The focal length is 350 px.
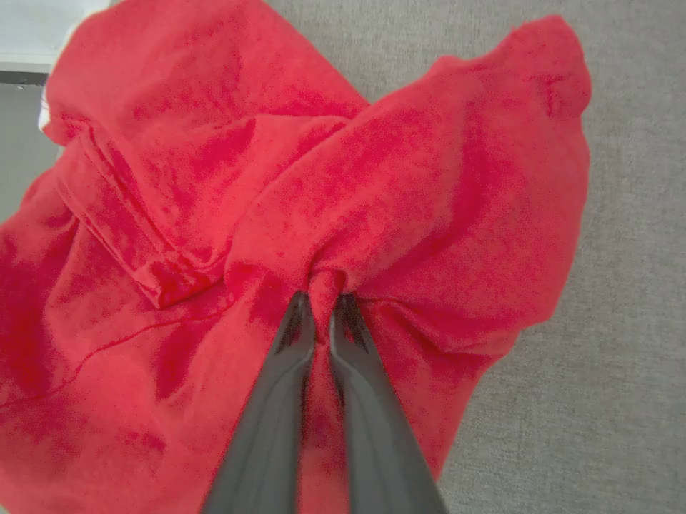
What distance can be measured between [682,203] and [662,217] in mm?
13

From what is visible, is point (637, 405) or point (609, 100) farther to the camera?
point (609, 100)

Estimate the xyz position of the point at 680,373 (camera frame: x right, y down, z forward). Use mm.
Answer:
(136, 47, 140)

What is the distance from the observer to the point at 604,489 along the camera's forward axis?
133 mm

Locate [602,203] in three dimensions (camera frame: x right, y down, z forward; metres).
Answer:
(0.119, -0.025, 0.161)

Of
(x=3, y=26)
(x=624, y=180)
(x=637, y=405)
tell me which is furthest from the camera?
(x=3, y=26)

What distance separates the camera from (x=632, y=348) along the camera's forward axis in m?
0.14

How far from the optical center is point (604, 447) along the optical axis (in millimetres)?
136

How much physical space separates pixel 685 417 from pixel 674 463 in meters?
0.02

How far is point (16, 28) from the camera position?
48.8cm

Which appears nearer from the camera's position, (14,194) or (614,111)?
(614,111)

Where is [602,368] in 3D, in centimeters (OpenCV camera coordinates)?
(10.5, 4.5, 14.3)

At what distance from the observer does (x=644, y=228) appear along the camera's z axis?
0.16 m

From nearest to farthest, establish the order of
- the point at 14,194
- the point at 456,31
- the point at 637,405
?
the point at 637,405 < the point at 456,31 < the point at 14,194

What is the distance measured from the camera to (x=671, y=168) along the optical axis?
0.16 metres

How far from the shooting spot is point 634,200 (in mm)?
160

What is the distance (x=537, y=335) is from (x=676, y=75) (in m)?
0.16

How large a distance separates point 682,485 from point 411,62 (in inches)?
8.68

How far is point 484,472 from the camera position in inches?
5.47

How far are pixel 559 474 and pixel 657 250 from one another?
104mm

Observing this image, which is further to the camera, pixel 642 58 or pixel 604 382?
pixel 642 58

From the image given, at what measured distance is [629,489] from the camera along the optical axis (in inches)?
5.21

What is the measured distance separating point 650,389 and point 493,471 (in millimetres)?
71
